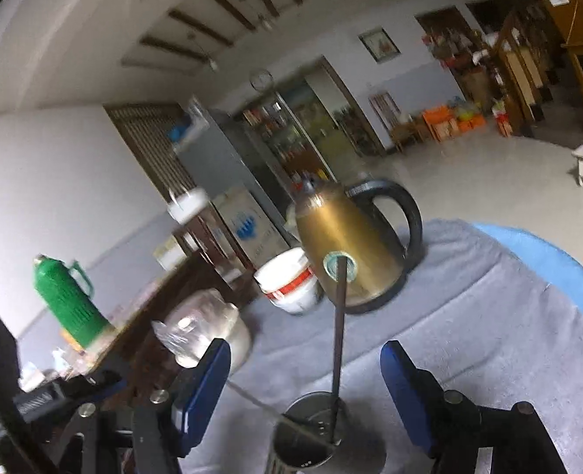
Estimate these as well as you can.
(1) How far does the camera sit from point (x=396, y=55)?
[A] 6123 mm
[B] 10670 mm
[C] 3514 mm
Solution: [C]
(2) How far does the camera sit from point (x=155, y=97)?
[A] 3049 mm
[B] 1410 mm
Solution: [A]
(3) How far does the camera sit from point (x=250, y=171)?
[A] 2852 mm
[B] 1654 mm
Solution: [A]
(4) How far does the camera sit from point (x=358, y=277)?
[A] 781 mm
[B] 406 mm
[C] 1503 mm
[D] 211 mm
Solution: [B]
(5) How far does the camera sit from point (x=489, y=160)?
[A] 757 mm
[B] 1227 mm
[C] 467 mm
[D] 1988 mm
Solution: [D]
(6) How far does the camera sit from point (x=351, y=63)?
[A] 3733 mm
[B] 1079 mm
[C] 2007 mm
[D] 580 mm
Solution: [A]
